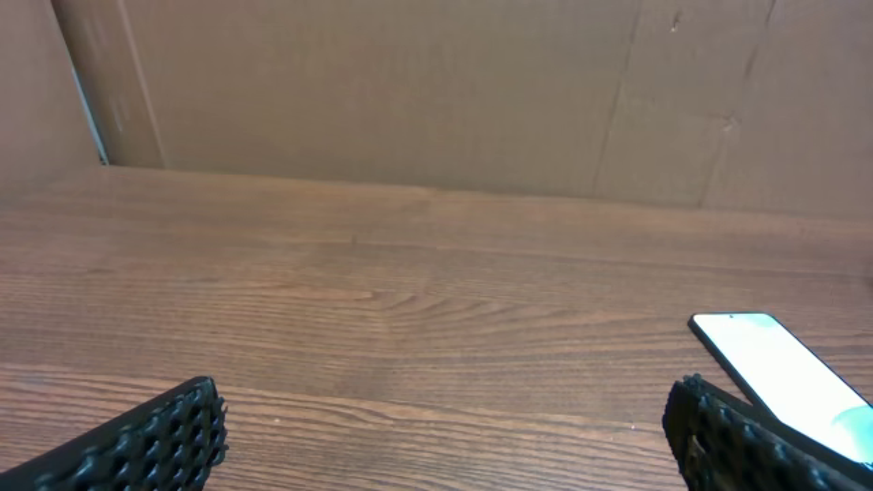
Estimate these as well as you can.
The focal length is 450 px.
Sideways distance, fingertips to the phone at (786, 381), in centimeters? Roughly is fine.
right by 25 cm
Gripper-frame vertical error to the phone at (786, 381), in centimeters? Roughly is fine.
down by 16 cm
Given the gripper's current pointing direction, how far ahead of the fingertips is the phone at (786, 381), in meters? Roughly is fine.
~0.17 m
